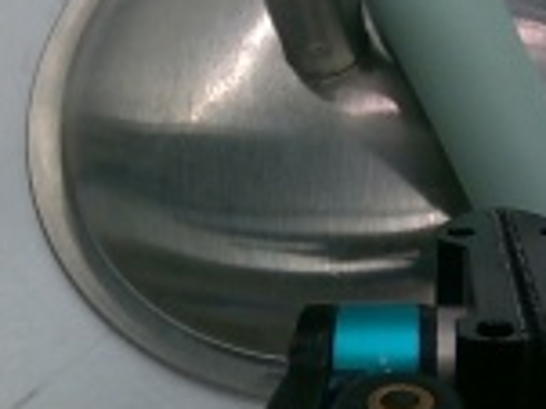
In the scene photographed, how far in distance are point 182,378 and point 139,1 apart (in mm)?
97

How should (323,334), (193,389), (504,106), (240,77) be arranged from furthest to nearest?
(240,77) → (193,389) → (504,106) → (323,334)

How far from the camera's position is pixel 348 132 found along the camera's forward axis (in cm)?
18.0

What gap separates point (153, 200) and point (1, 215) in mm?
37

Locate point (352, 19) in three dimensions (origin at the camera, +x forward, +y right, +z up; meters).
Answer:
(0.163, 0.017, 0.038)

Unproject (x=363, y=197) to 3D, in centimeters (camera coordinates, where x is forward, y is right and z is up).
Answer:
(17.3, 2.0, 0.2)

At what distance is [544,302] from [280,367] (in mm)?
92

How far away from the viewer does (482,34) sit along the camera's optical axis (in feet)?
0.50

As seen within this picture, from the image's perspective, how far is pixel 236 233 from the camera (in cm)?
17.8

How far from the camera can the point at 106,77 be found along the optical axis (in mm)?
203

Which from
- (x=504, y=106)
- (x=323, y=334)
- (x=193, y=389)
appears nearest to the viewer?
(x=323, y=334)

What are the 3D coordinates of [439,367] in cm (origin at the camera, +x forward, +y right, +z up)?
(7.9, 1.7, -1.7)

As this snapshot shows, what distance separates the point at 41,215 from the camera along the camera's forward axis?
19.2 cm

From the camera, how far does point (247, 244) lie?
0.577ft

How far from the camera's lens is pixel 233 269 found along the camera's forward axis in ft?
0.57

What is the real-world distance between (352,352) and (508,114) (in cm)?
8.1

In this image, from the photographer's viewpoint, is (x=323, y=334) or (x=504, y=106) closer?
(x=323, y=334)

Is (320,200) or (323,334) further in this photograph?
(320,200)

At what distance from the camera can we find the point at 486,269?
0.09 metres

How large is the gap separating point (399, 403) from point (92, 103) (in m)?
0.15

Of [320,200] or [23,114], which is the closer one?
[320,200]

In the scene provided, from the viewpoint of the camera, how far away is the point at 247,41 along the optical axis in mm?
197
